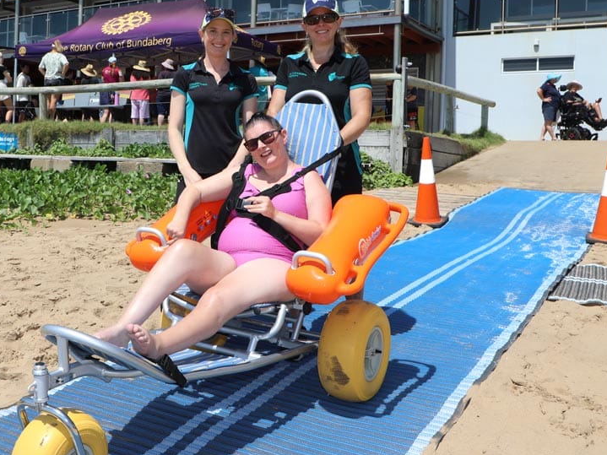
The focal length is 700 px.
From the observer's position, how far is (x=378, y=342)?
10.7 ft

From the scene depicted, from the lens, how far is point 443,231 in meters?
7.10

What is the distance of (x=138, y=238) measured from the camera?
317 centimetres

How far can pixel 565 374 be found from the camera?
3.58m

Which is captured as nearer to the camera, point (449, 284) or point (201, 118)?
point (201, 118)

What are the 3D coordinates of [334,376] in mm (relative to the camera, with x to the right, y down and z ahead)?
(130, 642, 3092)

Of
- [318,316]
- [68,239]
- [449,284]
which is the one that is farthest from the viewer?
[68,239]

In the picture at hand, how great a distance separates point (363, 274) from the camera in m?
3.04

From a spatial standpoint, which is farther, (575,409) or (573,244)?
(573,244)

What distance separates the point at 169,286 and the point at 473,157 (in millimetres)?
10877

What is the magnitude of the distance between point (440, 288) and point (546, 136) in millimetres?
13940

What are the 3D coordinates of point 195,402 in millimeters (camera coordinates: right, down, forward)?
(-486, 781, 3164)

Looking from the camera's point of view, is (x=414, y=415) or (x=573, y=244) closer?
(x=414, y=415)

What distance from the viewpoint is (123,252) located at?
5970 mm

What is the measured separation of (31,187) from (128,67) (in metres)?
8.53

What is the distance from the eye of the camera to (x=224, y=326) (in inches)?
129

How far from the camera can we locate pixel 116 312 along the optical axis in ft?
14.3

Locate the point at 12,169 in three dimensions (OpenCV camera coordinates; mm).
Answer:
(-4536, -903, 10614)

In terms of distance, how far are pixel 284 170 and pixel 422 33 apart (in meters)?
15.1

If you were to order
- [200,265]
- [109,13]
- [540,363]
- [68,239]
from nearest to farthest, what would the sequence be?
[200,265] < [540,363] < [68,239] < [109,13]

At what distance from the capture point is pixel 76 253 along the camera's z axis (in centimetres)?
591

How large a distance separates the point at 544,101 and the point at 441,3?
14.3 feet

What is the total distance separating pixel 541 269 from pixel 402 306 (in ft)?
5.10
